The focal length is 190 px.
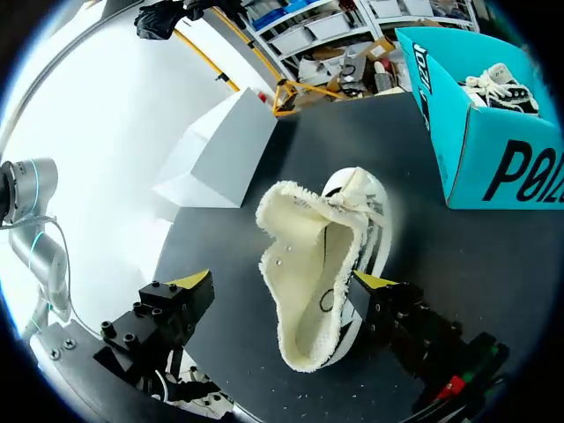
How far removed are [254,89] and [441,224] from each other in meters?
2.386

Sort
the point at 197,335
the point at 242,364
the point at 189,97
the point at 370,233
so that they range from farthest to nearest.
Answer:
the point at 189,97 → the point at 197,335 → the point at 242,364 → the point at 370,233

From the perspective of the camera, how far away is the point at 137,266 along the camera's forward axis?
1.075 meters

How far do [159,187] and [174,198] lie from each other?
80 mm

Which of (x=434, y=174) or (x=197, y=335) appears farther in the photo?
(x=197, y=335)

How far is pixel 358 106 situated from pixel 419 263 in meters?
0.345

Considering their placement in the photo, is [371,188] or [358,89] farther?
[358,89]

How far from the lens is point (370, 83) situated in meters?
1.158

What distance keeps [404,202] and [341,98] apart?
1742 mm

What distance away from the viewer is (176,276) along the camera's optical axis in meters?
0.451

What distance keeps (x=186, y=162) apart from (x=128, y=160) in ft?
2.901

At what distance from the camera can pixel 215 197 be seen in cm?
39.3

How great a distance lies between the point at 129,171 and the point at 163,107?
0.616m

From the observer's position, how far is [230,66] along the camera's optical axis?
1627 millimetres

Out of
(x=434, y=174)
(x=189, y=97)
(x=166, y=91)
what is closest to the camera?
(x=434, y=174)

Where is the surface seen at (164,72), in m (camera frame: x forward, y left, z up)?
(1.086, 1.090, 1.260)

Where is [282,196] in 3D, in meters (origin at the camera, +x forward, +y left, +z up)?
(0.158, 0.001, 0.011)

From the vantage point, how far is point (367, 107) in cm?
32.9

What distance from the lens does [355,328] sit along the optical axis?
16.1 centimetres

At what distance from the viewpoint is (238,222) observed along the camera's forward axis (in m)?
0.389

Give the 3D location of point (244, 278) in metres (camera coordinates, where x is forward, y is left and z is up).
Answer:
(0.310, 0.068, -0.121)

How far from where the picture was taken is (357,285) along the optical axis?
0.095 m

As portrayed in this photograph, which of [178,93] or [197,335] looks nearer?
[197,335]
